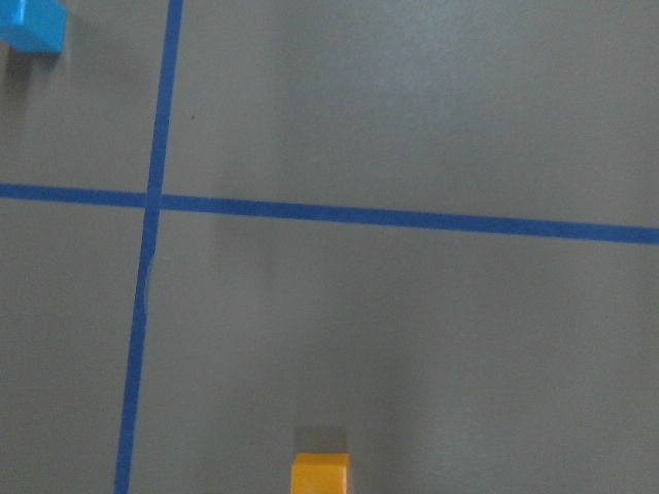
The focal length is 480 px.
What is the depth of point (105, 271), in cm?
30.7
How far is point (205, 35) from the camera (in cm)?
31.2
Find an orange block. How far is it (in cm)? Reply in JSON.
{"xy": [316, 473], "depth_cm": 26.6}
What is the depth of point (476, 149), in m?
0.29
